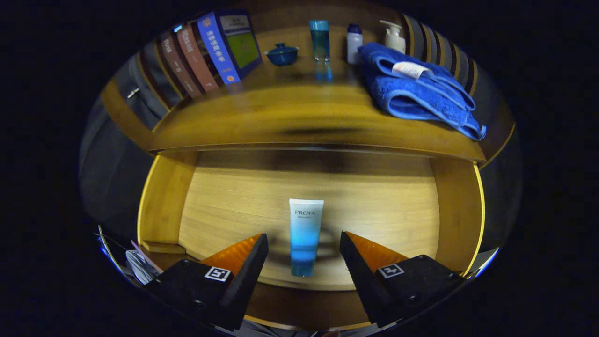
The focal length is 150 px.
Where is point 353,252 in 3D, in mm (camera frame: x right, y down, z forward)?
(40, 72, 104)

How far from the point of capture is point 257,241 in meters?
0.124

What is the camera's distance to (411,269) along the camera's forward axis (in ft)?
0.177

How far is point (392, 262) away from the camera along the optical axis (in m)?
0.076

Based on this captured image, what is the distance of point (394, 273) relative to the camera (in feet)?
0.187

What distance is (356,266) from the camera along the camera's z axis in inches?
3.50

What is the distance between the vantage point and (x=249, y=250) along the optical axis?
0.357ft

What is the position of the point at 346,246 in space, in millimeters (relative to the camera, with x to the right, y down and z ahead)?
(40, 77, 125)

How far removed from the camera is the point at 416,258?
6.5 cm

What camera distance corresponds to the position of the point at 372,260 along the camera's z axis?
0.086m
